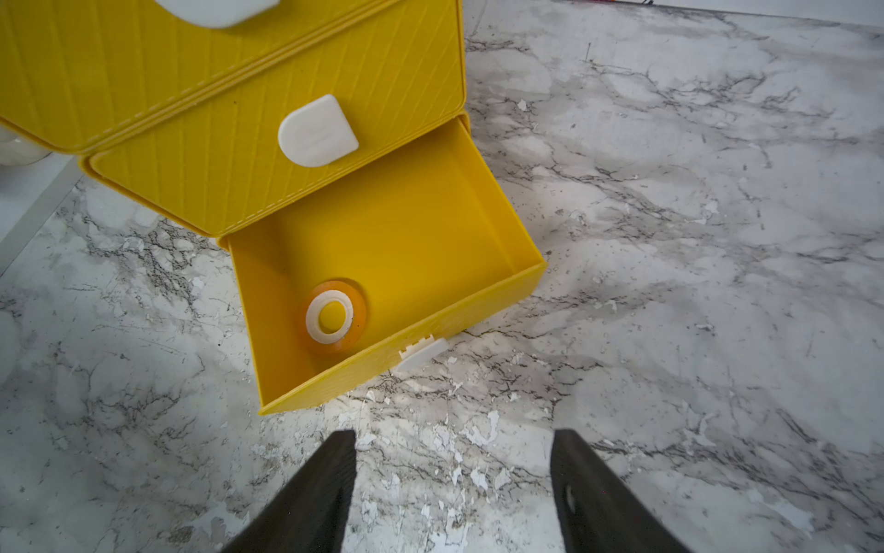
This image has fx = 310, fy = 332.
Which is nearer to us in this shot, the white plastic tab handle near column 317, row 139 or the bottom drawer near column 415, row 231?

white plastic tab handle

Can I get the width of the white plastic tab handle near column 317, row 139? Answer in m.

0.037

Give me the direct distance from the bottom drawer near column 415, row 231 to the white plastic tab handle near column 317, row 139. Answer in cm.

11.4

